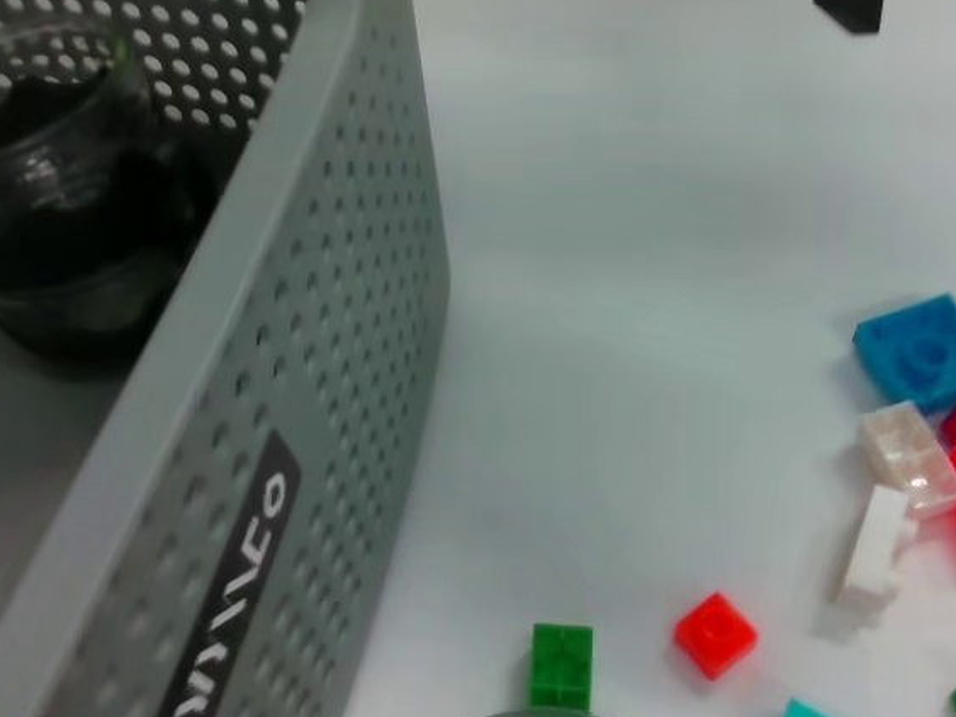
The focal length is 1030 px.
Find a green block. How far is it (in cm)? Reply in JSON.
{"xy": [562, 663], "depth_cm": 26.4}
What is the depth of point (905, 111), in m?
0.375
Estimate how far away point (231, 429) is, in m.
0.173
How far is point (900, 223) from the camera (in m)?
0.347
